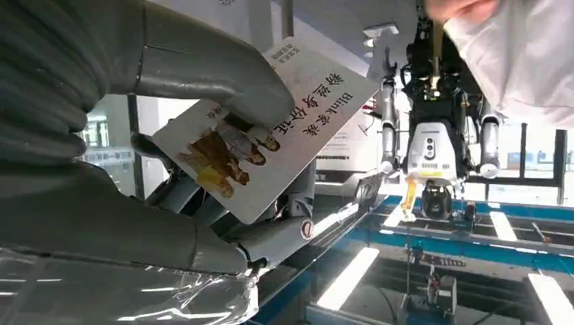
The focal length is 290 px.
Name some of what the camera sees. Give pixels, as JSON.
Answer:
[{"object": "card", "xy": [288, 152]}]

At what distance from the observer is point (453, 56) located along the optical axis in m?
1.738
